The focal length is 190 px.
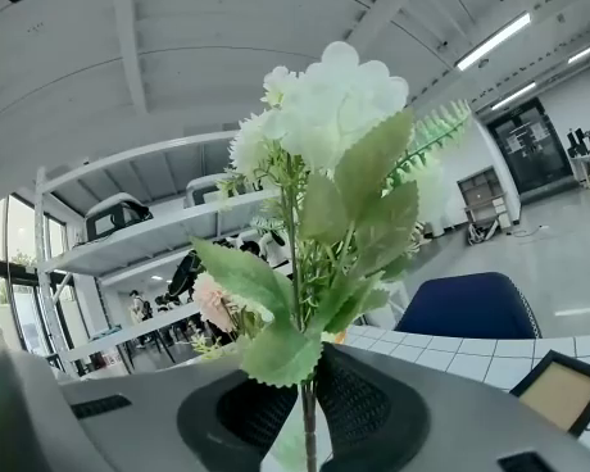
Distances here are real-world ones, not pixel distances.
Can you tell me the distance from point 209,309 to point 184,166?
123.5 centimetres

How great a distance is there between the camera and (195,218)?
93.9 centimetres

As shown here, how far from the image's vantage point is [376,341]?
43.2 centimetres

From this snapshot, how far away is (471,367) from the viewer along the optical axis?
20.3 cm

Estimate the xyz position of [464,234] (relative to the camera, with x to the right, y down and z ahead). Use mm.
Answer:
(3512, -89, 3198)

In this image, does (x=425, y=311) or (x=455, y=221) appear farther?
(x=455, y=221)

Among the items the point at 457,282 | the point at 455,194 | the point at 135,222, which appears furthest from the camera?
the point at 455,194

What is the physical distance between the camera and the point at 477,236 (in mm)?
2871

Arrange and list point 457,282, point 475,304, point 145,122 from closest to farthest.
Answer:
point 475,304, point 457,282, point 145,122

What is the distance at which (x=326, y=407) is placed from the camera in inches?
3.32

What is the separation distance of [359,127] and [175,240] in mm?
1341

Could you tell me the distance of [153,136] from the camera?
156.4cm

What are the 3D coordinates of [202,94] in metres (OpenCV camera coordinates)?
(-0.935, -1.416, 1.621)

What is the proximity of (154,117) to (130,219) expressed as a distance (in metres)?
1.266

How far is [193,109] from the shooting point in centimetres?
160.4

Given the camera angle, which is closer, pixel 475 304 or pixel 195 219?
pixel 475 304

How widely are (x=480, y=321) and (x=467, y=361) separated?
164mm

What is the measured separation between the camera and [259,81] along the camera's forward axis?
1.765 metres

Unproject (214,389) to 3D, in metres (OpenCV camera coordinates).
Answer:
(-0.030, 0.054, 0.056)

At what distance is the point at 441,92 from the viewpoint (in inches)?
92.76

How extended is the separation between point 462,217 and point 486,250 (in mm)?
1206

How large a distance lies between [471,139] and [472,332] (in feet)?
15.079

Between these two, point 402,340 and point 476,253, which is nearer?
point 402,340
